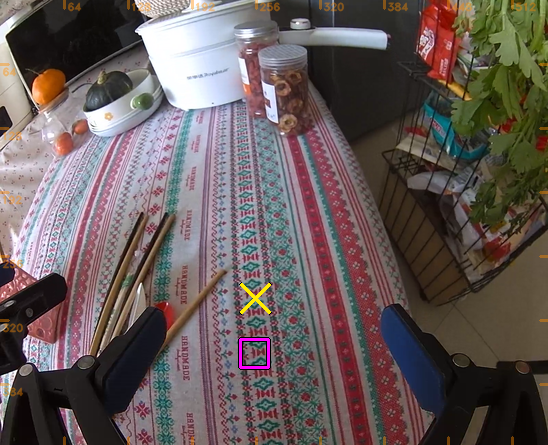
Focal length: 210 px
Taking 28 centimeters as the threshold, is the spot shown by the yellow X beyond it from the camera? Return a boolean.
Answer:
False
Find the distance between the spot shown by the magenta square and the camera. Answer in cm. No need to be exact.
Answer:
Its depth is about 19 centimeters.
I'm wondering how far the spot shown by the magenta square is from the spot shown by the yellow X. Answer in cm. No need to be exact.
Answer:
Best guess: 5 centimeters.
